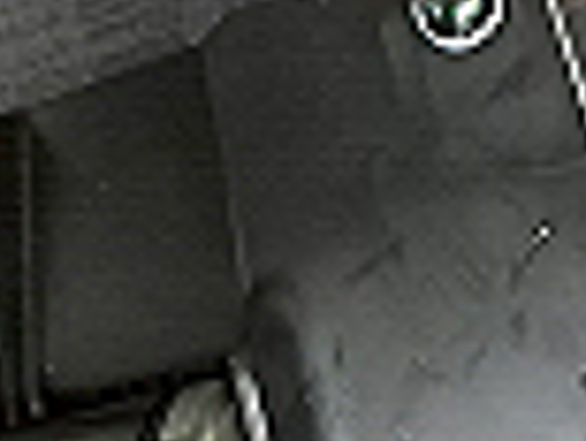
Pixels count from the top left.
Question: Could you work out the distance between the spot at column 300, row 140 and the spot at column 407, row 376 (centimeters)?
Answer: About 16.1 cm

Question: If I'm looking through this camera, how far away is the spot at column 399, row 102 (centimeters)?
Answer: About 40.6 cm

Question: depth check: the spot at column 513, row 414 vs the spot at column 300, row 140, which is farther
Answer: The spot at column 300, row 140

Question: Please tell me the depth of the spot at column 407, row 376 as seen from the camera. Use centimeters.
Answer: About 37.5 cm

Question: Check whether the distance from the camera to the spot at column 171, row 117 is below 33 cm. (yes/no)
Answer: No

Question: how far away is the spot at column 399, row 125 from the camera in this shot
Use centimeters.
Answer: About 40.3 cm

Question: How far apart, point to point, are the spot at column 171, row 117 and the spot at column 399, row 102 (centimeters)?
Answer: About 19.0 cm

